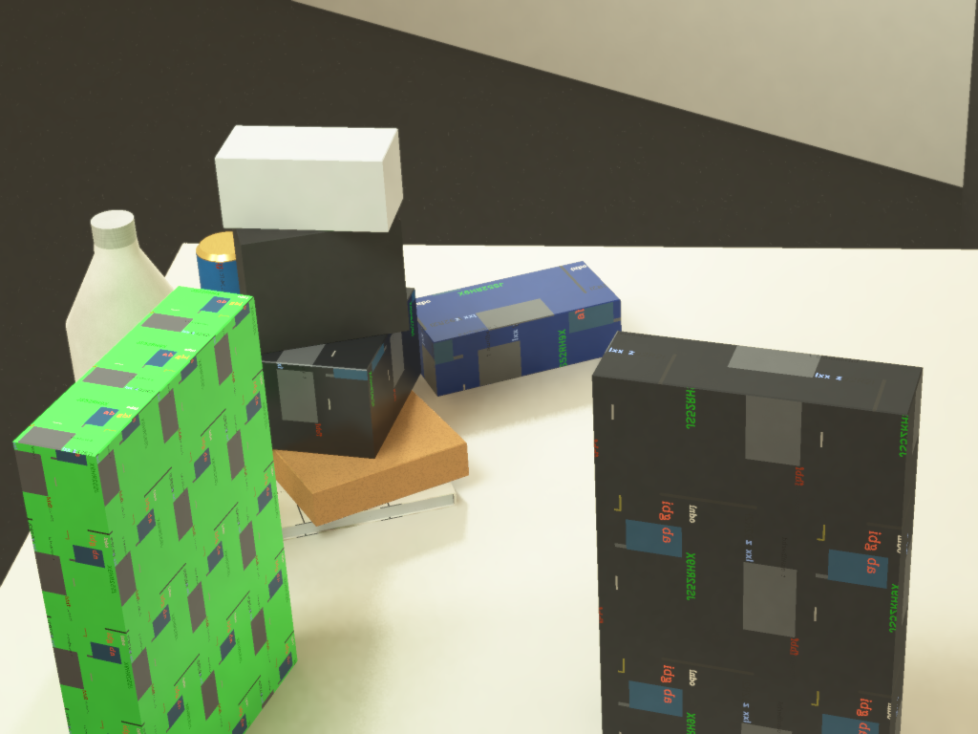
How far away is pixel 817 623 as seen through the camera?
1329mm

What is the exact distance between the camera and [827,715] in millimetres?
1363

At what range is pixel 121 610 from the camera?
126.8 cm

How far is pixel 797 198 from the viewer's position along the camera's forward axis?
3.96 metres

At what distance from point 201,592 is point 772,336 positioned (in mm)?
723

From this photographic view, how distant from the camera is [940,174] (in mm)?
3986

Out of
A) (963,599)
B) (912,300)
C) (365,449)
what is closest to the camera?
(963,599)

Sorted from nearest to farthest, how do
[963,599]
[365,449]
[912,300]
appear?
1. [963,599]
2. [365,449]
3. [912,300]

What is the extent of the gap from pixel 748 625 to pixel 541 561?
0.985ft

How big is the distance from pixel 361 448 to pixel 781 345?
1.429ft

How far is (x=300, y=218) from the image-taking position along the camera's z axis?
63.79 inches

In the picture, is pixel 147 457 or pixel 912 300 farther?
pixel 912 300

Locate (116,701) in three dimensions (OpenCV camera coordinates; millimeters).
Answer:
(-233, 209, 1310)

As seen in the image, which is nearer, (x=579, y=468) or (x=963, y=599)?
(x=963, y=599)

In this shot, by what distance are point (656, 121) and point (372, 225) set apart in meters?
2.75

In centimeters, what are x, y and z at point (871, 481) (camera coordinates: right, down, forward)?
(23.1, 6.9, 126.4)

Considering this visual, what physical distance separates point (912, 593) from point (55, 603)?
644 mm

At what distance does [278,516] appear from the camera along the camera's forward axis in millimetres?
1459

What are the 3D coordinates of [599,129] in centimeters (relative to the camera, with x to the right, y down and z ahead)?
(22.6, -48.6, 428.1)

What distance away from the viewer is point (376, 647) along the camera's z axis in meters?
1.54

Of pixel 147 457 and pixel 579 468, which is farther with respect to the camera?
pixel 579 468

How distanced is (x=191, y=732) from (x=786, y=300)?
812mm

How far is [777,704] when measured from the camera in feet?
4.50
